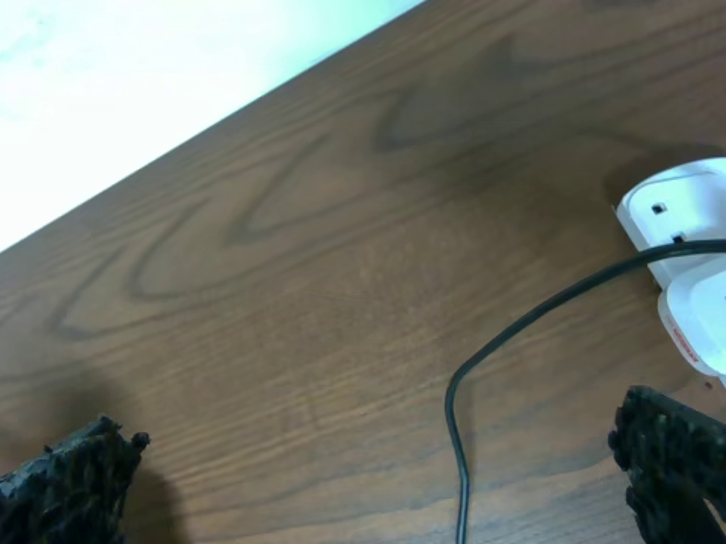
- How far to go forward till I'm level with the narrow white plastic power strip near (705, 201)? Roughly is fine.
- The forward offset of the narrow white plastic power strip near (705, 201) from the gripper's fingertips along the gripper's axis is 17 cm.
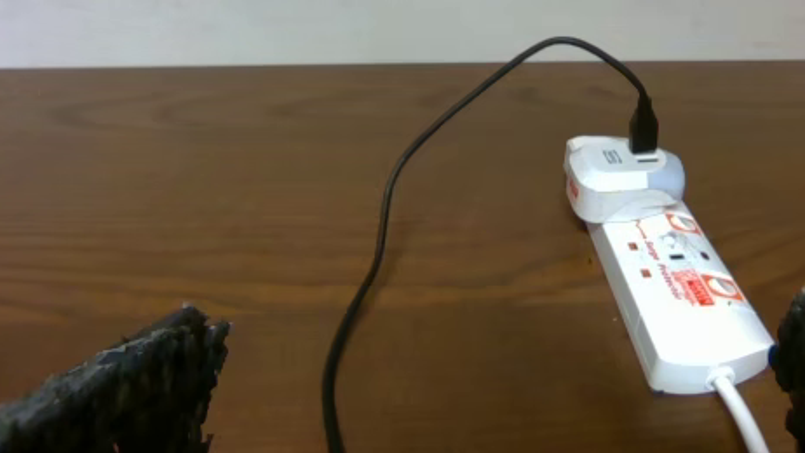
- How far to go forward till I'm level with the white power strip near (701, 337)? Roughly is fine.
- The forward offset of the white power strip near (701, 337) from the gripper's fingertips along the gripper's axis is 14 cm.
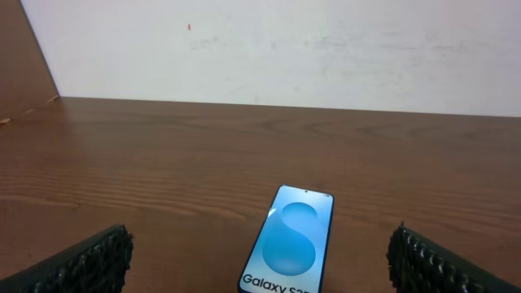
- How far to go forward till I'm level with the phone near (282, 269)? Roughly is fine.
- The forward offset of the phone near (282, 269) from the gripper's fingertips along the gripper's axis is 11 cm.
